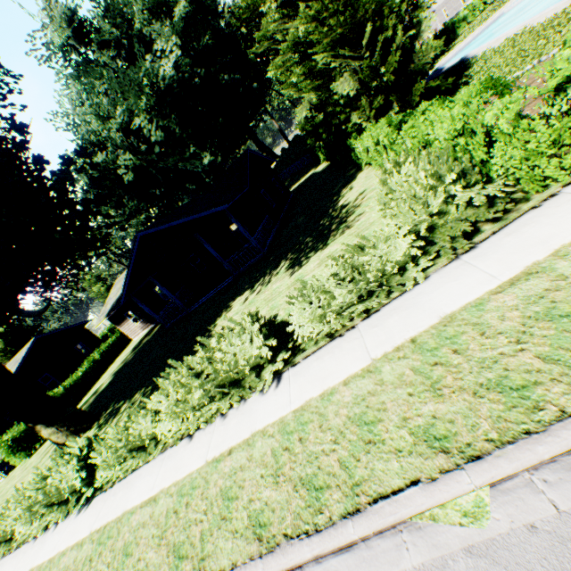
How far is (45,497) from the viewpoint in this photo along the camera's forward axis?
8297mm

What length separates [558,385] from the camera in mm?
2812

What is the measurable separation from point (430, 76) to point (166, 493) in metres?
34.3

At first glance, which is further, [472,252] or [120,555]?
[120,555]

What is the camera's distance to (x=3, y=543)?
9508mm

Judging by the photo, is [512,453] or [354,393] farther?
[354,393]

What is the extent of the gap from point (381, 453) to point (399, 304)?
2685mm

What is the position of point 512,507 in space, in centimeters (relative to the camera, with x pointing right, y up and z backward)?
(199, -194, -250)

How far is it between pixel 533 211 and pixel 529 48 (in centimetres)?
1242

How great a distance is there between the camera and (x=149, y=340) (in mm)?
23344

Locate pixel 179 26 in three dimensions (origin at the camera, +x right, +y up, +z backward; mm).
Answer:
(-8801, 21575, -23766)

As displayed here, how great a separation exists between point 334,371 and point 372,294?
5.80 feet

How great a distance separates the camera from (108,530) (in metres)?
6.38

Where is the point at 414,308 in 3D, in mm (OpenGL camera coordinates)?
(2260, -399, -5004)

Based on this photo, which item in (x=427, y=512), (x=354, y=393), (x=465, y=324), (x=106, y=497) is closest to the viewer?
(x=427, y=512)

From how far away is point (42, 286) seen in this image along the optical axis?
1420cm

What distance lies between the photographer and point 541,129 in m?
4.39

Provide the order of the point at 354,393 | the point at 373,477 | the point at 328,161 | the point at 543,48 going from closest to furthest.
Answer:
the point at 373,477, the point at 354,393, the point at 543,48, the point at 328,161

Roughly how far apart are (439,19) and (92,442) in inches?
2955

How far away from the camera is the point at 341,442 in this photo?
13.1 ft

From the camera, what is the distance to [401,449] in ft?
11.1

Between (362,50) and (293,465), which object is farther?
(362,50)

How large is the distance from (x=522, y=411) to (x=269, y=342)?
435 cm
